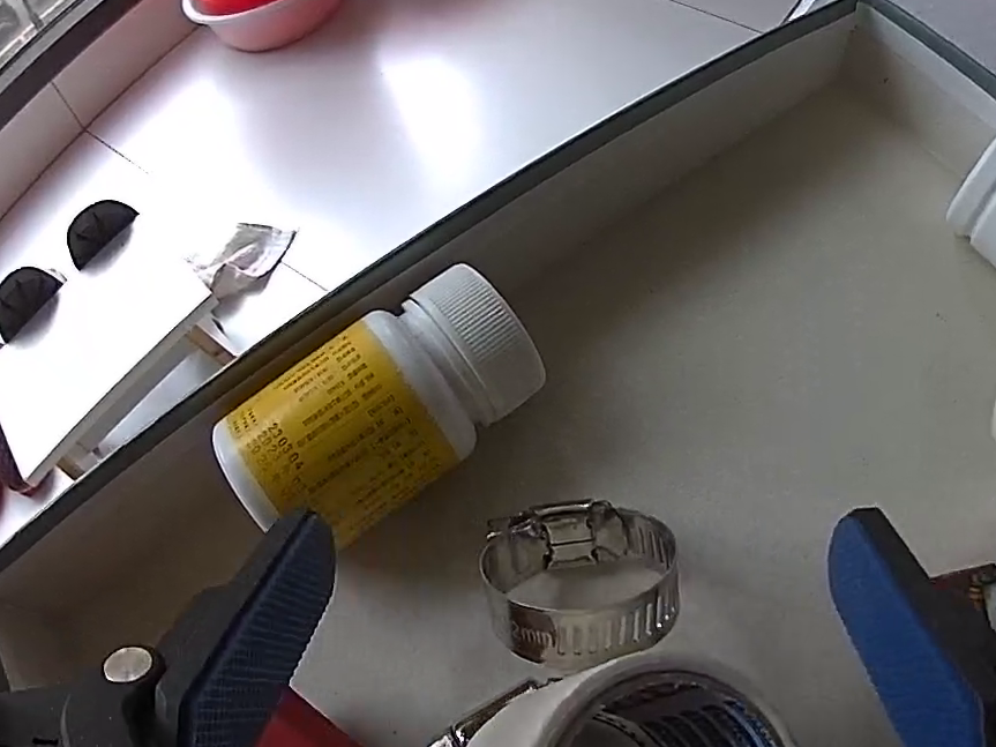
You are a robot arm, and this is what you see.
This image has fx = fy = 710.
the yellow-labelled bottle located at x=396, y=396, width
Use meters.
0.032 meters
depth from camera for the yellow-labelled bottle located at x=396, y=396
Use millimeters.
124 millimeters
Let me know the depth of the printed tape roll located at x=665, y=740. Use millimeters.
113 millimeters
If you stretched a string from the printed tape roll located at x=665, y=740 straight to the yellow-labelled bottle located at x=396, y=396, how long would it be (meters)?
0.080 meters
